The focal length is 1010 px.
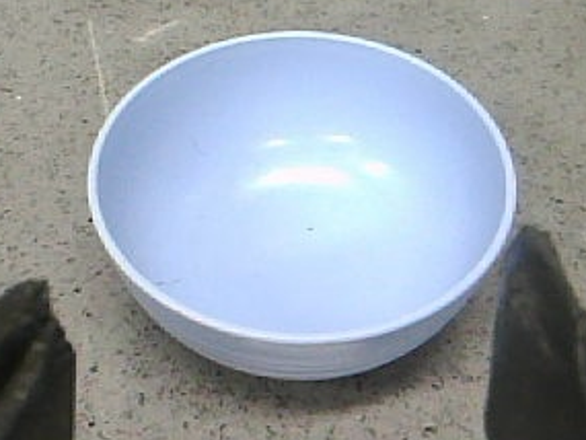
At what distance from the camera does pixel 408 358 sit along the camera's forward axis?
0.337 m

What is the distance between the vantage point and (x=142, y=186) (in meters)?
0.342

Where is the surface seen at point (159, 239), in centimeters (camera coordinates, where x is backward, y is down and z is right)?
(-34.5, 0.7, -4.6)

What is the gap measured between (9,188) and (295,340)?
16.2cm

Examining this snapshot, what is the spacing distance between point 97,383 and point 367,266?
3.85 inches

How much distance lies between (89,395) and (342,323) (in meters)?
0.084

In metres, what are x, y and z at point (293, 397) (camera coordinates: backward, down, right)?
(-0.326, 0.056, 0.000)

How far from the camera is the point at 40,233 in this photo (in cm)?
37.1

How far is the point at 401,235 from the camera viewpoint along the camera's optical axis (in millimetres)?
356

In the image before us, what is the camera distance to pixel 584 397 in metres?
0.095

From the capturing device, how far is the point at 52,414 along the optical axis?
107 mm

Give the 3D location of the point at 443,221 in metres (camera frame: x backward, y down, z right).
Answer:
(-0.344, 0.000, 0.051)

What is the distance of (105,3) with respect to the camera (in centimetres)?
46.2

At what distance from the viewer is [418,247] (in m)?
0.347

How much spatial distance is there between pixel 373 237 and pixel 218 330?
0.331 ft

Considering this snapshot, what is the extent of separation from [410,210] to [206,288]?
77 millimetres

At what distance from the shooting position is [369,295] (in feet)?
1.130
